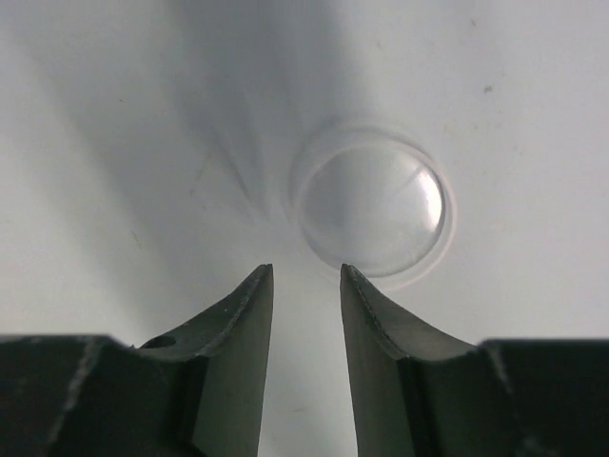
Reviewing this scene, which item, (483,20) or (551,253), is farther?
(551,253)

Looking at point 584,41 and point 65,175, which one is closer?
point 584,41

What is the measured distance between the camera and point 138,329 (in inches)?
7.79

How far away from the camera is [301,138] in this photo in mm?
147

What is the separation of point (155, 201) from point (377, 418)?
133 millimetres

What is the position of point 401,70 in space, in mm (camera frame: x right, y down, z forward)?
(33, -57, 133)

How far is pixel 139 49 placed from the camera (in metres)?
0.140

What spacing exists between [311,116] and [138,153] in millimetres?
76

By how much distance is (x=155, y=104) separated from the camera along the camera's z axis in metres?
0.148

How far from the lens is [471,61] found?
0.424ft

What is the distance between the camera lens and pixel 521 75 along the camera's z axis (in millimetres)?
129

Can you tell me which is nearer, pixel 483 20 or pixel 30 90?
pixel 483 20

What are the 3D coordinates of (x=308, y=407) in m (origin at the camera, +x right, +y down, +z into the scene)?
(0.000, 0.098, 0.206)

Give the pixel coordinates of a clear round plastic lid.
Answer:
[371,205]

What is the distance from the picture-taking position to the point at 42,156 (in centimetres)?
16.3

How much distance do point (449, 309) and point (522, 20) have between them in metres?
0.117

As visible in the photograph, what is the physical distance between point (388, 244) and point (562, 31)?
9.6 cm

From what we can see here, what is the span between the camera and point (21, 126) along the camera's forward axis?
158 mm
